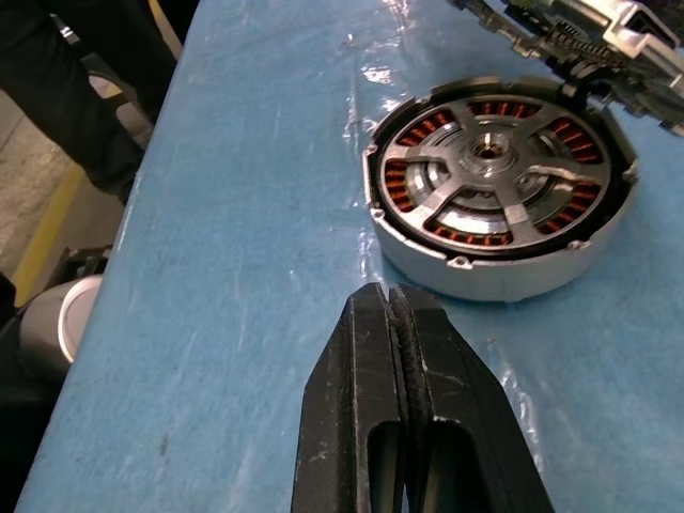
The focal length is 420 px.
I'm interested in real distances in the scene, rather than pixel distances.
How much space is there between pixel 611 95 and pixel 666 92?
2.0cm

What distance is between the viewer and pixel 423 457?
62 millimetres

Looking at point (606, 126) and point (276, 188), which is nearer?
point (606, 126)

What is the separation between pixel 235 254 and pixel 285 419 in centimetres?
7.9

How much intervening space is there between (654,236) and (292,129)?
175 mm

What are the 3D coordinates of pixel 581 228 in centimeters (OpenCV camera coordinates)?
(7.7, -1.0, 13.2)

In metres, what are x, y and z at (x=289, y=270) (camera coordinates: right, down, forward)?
(-0.021, 0.005, 0.181)

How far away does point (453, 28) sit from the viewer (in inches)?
9.99

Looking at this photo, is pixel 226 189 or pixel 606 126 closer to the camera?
pixel 606 126

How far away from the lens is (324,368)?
7.1cm

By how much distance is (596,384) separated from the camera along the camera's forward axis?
0.132m

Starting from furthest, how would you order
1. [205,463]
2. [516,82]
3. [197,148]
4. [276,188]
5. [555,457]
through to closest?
[197,148] → [276,188] → [516,82] → [205,463] → [555,457]

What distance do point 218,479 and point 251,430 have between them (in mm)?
18

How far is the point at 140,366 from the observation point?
17.1cm

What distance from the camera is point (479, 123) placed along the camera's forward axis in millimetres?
169

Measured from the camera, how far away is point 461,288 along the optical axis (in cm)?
14.7

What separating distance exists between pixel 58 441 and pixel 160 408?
0.043m

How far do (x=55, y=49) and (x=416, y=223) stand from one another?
1.043 m

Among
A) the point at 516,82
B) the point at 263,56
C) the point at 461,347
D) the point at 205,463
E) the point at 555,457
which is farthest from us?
the point at 263,56

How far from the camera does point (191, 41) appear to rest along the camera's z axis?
0.319 m

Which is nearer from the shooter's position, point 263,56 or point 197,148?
point 197,148

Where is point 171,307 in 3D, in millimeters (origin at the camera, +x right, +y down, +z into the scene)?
(-73, 21, 184)

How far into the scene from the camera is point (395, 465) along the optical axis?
2.36 inches
